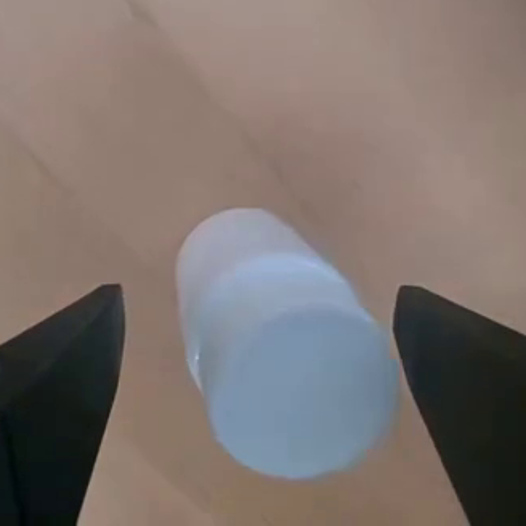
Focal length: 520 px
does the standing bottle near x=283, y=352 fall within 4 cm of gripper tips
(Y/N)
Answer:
Y
